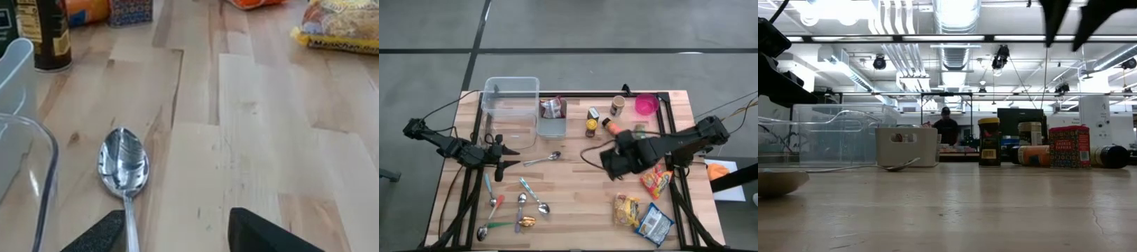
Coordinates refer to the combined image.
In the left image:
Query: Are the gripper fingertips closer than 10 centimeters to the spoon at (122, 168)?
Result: no
